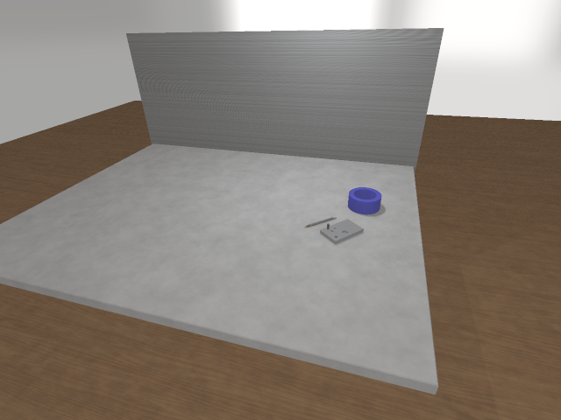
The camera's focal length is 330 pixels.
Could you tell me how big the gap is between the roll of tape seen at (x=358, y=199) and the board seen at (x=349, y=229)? 6.7 centimeters
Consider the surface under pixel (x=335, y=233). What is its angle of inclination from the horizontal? 1°
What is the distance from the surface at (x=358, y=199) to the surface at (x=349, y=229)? 13.5 centimeters
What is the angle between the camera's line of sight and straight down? 60°
